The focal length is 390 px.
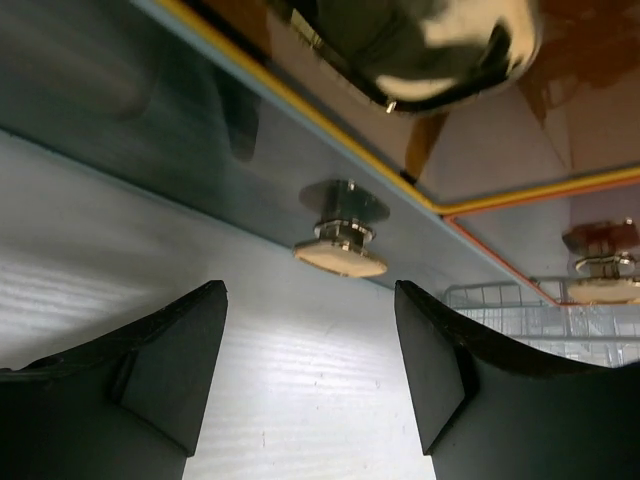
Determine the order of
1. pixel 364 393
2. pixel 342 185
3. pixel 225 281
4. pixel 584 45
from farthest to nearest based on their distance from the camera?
pixel 364 393 > pixel 225 281 > pixel 342 185 > pixel 584 45

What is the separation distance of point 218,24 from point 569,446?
80 mm

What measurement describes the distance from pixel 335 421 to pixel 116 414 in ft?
0.49

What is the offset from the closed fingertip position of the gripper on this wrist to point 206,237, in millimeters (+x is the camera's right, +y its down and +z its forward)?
(-41, -20, 9)

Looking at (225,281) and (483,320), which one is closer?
(225,281)

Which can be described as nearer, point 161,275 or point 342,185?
point 342,185

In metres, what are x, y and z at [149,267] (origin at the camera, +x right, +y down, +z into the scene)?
(-0.062, 0.008, 0.140)

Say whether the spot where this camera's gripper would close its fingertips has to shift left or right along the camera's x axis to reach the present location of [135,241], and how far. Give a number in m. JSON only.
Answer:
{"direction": "left", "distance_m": 0.060}

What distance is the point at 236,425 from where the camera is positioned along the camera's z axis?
0.16m

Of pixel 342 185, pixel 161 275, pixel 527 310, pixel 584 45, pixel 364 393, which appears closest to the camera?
pixel 584 45

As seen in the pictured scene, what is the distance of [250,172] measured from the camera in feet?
0.38

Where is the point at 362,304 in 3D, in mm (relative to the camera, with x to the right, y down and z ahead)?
(24, 35, 232)

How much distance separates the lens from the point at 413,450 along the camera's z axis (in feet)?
0.82

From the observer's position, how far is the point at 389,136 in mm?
91

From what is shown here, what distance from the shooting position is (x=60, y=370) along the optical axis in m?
0.07

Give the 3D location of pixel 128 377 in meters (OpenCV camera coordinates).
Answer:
(-0.038, 0.026, 0.076)

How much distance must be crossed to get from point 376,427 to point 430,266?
10.2 cm

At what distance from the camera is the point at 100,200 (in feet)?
0.43

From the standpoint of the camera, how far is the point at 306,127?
8.9 centimetres

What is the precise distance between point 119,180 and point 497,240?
140 mm

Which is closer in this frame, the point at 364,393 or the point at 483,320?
the point at 364,393

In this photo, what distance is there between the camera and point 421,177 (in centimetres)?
10.9

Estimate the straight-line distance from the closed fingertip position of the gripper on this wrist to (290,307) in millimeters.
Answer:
42

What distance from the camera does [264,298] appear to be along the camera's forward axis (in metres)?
0.18

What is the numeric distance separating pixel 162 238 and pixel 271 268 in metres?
0.05

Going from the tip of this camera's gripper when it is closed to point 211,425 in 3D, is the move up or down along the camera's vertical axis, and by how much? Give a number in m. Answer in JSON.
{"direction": "down", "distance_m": 0.053}

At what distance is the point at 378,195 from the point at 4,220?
0.11 m
